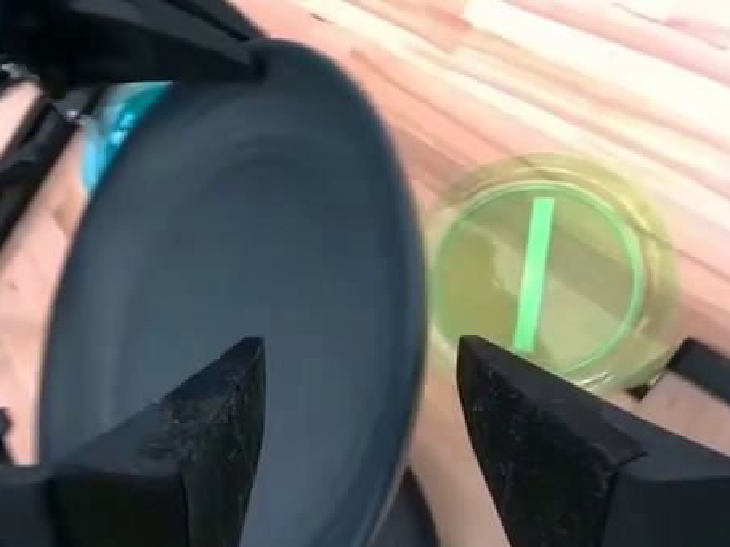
Q: How far away is the lime green plate near [547, 271] from the hand's fingertips? Answer in cm. Just the number.
A: 25
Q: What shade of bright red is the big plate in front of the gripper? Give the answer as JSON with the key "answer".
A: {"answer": "The big plate is not red; it is dark grey."}
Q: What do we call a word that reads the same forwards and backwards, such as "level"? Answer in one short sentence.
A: It is called a palindrome.
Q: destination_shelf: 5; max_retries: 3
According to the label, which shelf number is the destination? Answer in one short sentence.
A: The destination is shelf 5.
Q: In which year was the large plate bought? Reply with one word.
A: Unknown
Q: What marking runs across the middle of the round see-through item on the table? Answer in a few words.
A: A straight green strip
